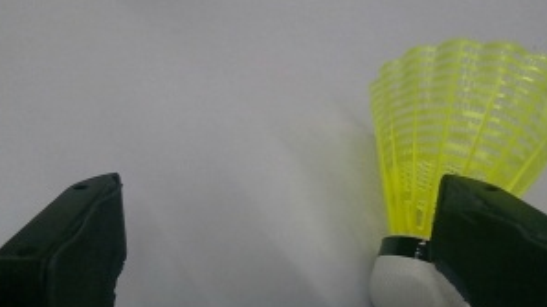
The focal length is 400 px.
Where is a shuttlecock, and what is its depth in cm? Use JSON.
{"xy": [478, 109], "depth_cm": 11.1}
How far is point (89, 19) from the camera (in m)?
0.181
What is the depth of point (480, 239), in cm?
7.6
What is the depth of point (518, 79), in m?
0.110
